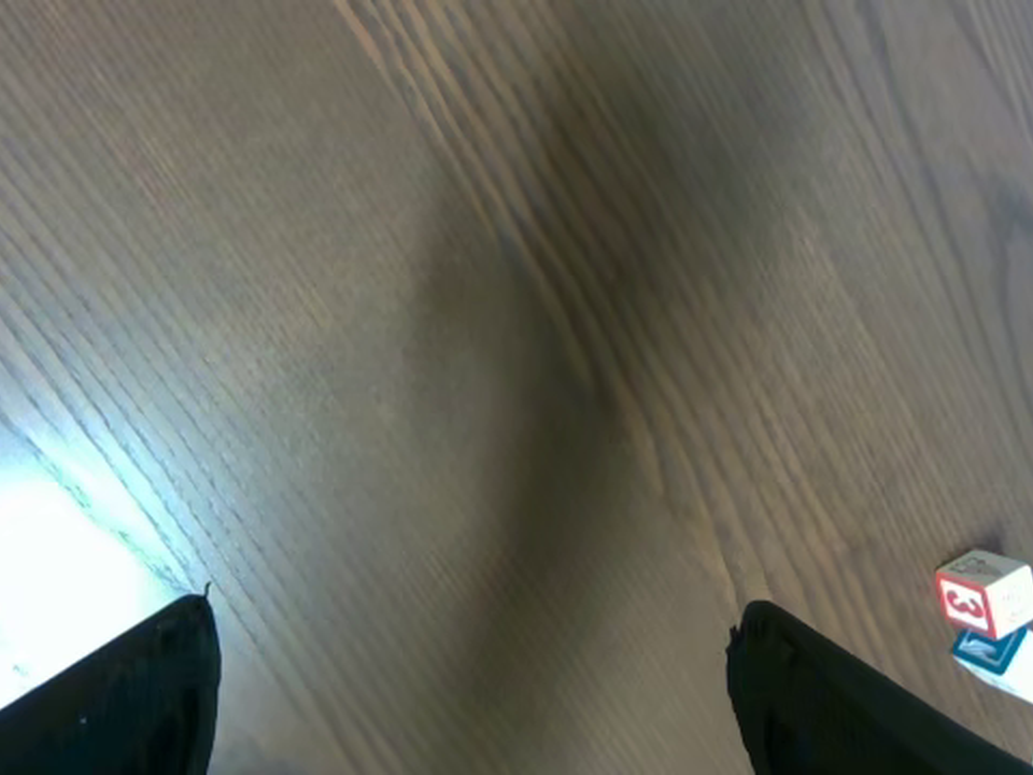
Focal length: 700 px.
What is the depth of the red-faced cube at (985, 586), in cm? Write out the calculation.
Real size: about 4.5 cm
Edge pixels: (976, 549), (998, 637)
Size in the image = sqrt((998 - 976)^2 + (637 - 549)^2) = 91 px
Depth = focal length * real size / size in the image = 700 * 4.5 / 91 = 34.6 cm
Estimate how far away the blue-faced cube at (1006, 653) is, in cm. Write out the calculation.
Real size: about 3.1 cm
Edge pixels: (992, 683), (1019, 629)
Size in the image = sqrt((1019 - 992)^2 + (683 - 629)^2) = 60 px
Depth = focal length * real size / size in the image = 700 * 3.1 / 60 = 36.2 cm
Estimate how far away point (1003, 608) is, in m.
0.351
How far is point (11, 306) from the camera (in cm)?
25.1
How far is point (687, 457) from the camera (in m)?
0.331
